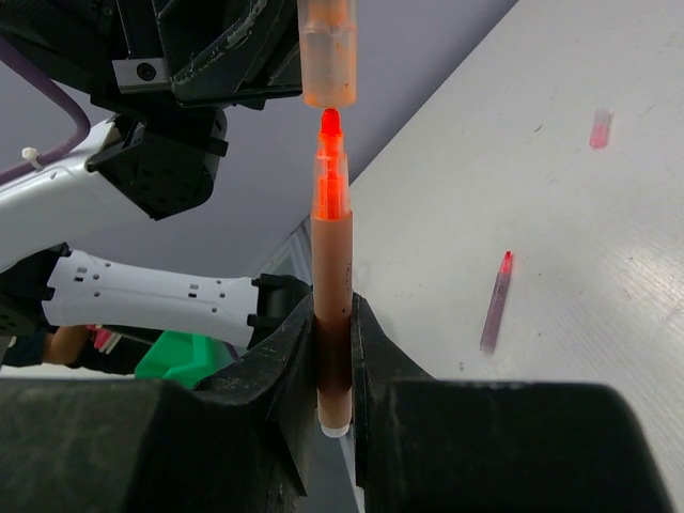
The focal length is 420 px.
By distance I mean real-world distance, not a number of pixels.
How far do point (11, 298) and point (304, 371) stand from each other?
389 mm

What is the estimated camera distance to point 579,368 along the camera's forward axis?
34.2cm

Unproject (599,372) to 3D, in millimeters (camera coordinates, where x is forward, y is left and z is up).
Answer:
(330, -197, -94)

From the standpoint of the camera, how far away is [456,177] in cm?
53.8

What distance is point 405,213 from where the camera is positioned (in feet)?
1.909

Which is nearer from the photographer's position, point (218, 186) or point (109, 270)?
point (109, 270)

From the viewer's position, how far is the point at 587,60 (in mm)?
467

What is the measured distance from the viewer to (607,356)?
0.331 m

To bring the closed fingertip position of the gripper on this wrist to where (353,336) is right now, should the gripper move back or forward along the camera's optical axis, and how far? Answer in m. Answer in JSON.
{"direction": "back", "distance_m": 0.042}

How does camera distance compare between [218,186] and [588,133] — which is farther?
[218,186]

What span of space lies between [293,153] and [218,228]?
188mm

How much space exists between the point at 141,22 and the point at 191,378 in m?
0.693

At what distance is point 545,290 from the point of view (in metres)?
0.391

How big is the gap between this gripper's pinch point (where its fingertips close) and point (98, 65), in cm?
18.0

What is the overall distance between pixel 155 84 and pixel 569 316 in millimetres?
358

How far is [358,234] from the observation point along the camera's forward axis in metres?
0.639

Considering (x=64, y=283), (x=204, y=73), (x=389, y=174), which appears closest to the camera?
(x=204, y=73)

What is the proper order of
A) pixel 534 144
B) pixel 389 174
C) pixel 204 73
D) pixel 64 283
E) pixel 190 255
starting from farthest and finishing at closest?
pixel 190 255 > pixel 389 174 > pixel 534 144 > pixel 64 283 > pixel 204 73

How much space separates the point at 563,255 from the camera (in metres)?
0.392

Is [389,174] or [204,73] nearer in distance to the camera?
[204,73]

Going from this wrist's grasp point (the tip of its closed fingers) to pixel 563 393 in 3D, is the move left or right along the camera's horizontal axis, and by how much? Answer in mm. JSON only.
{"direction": "right", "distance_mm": 23}

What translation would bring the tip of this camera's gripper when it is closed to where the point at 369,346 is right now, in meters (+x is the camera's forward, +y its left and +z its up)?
(-0.052, -0.010, -0.003)

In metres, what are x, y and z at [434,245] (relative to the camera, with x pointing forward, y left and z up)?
(0.517, -0.103, 0.011)

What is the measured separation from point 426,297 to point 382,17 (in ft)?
1.320

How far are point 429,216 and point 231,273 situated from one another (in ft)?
1.394

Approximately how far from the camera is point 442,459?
3.1cm

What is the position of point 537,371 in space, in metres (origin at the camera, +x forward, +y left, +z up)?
(0.365, -0.163, -0.102)
